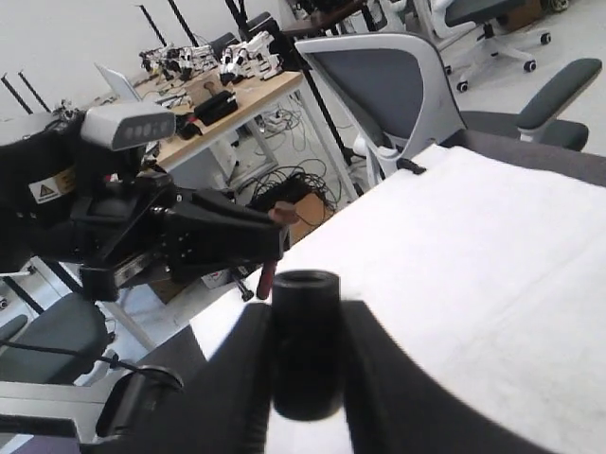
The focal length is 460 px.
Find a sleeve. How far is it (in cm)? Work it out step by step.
Position in the image: (306, 363)
Endpoints: (307, 270), (307, 421)
Size in pixels = 421 - 270 = 151 px
Real size ~ 3.5 cm
Depth = focal length * real size / size in pixels = 460 * 3.5 / 151 = 10.7 cm
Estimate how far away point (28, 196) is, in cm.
29.0
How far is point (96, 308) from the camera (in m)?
1.782
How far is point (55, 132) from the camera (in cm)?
28.8
